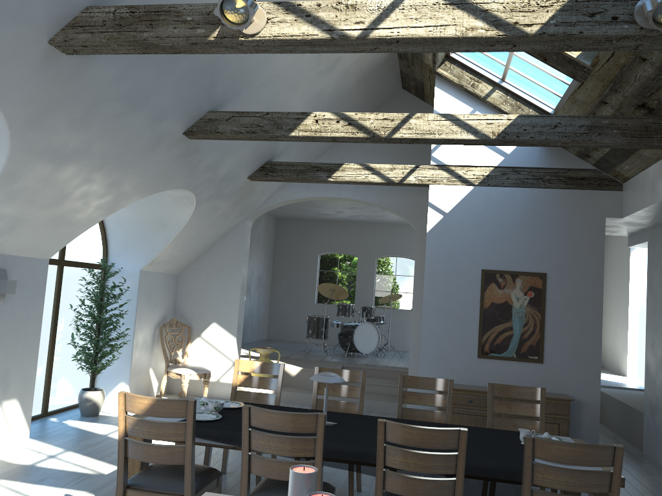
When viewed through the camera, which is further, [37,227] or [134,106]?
[37,227]

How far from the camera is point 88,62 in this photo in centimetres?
397

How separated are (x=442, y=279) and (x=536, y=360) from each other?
1.41m

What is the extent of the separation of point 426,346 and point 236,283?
3.21 m

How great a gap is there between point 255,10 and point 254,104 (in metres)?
2.97

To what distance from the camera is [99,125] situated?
15.2ft

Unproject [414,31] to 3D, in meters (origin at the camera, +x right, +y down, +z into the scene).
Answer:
(0.47, -1.20, 3.19)

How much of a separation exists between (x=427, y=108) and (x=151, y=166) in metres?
4.39

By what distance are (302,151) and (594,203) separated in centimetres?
379

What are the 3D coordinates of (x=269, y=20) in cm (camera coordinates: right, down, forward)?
(-36, -133, 336)

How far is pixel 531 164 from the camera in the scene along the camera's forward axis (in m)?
6.85

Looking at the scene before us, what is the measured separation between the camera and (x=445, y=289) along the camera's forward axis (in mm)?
6885

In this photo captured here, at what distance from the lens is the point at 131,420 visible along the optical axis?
3.27 metres

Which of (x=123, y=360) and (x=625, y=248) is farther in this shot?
(x=625, y=248)

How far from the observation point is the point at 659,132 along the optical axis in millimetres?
4784

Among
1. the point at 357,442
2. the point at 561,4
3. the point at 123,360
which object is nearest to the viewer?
the point at 561,4

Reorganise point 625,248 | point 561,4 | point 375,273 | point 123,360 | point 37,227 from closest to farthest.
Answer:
1. point 561,4
2. point 37,227
3. point 123,360
4. point 625,248
5. point 375,273

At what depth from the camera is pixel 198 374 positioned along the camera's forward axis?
809cm

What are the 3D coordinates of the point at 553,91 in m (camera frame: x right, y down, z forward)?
(2.46, -1.73, 6.33)

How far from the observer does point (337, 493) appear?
4.79 metres

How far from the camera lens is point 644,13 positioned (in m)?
2.74

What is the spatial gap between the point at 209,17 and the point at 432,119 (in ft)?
7.79
